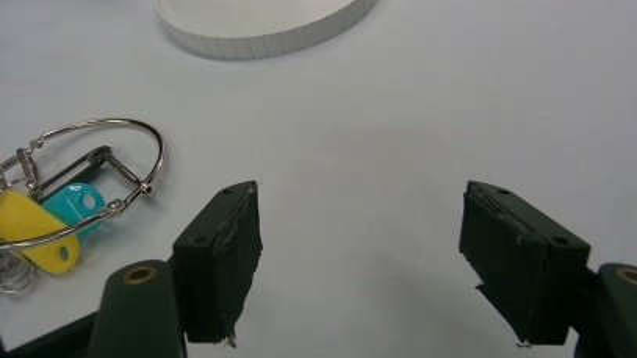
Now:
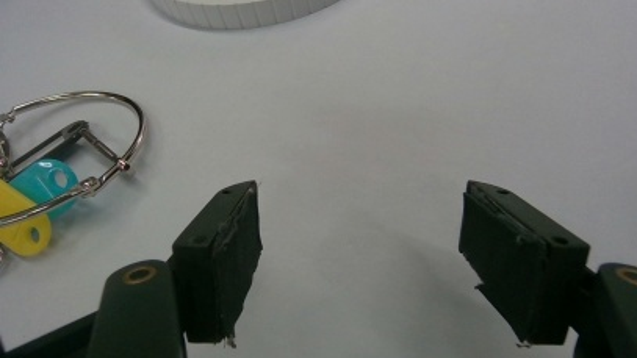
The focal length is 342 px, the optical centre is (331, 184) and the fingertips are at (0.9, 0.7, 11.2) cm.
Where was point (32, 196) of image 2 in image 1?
[62, 217]
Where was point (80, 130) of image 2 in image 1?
[105, 155]
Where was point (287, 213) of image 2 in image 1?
[293, 227]
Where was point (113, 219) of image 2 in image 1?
[135, 238]
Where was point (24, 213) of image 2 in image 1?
[56, 233]
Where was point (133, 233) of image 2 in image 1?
[153, 251]
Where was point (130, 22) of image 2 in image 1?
[149, 53]
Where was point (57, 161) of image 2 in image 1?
[85, 185]
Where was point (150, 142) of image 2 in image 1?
[169, 165]
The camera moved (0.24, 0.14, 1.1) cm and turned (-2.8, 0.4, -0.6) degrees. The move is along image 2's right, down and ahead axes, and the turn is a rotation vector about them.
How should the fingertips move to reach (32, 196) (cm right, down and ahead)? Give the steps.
Same point in image 1: (62, 217)
Lens distortion: small
Without the rotation = (62, 217) rotated by (2.8, -0.4, 0.6) degrees = (59, 197)
Parallax in x = 59 - 32 = 27 px
Pixels from centre = 59 - 331 = -272 px
Depth = (focal length * move right - pixels from centre * move ahead) / parallax = (342 * 0.24 - (-272) * 1.1) / 27 = (82.08 - (-299.2)) / 27 = 381.28 / 27 = 14.1 cm
Right of the camera: about -12.5 cm
Down from the camera: about 0.5 cm
From the fingertips = (right, down, depth) - fingertips = (-12.5, 0.5, 14.1) - (0.9, 0.7, 11.2) = (-13.4, -0.2, 2.9) cm
Between the fingers? no
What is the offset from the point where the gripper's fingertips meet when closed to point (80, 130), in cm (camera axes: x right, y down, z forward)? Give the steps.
Same point in image 1: (105, 155)
Lens distortion: small
Without the rotation = (105, 155) rotated by (2.8, -0.4, 0.6) degrees = (101, 135)
Parallax in x = 101 - 80 = 21 px
Pixels from centre = 101 - 331 = -230 px
Depth = (focal length * move right - pixels from centre * move ahead) / parallax = (342 * 0.24 - (-230) * 1.1) / 21 = (82.08 - (-253)) / 21 = 335.08 / 21 = 16.0 cm
Right of the camera: about -11.9 cm
Down from the camera: about -2.5 cm
From the fingertips = (right, down, depth) - fingertips = (-11.9, -2.5, 16.0) - (0.9, 0.7, 11.2) = (-12.8, -3.2, 4.8) cm
Between the fingers? no
